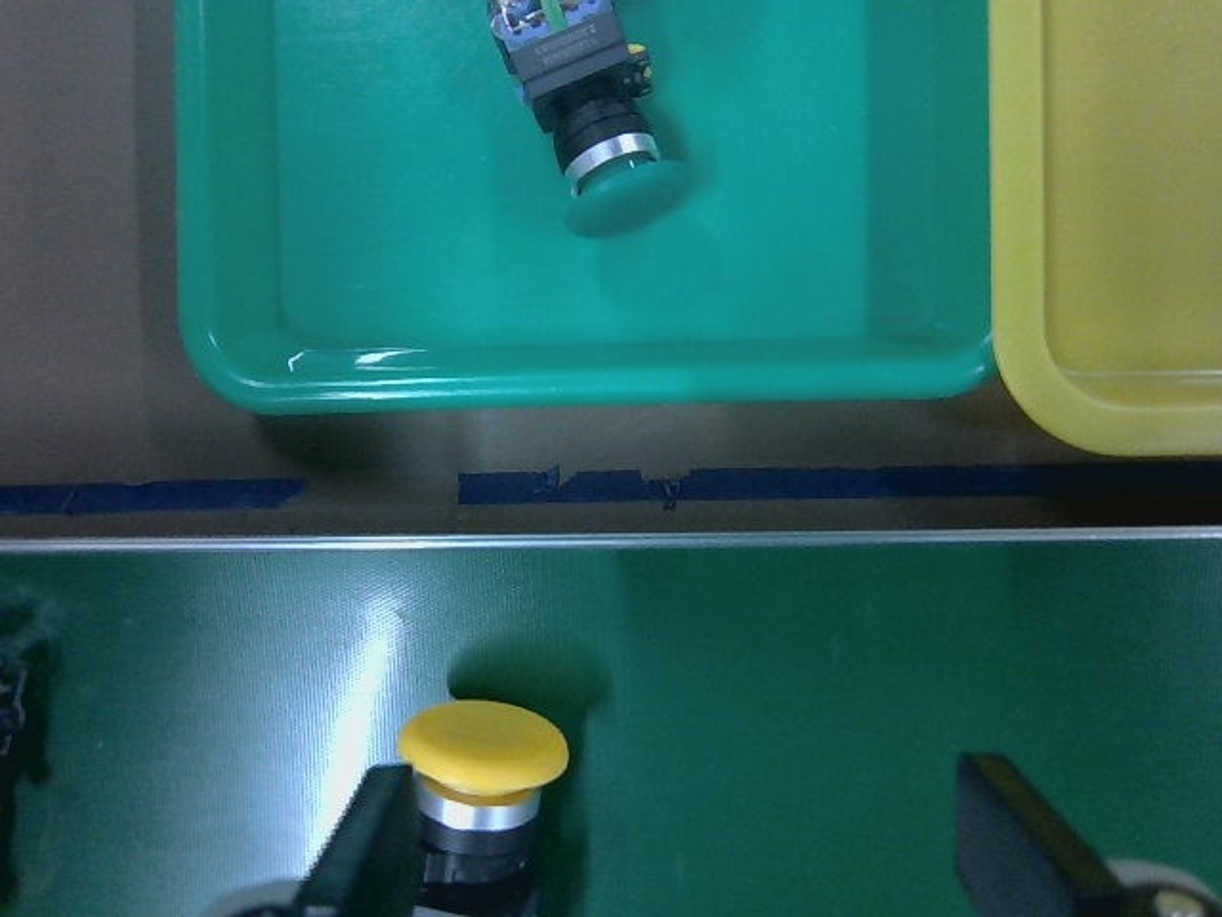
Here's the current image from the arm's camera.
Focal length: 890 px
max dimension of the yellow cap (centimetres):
3.9
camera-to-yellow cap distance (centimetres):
20.1
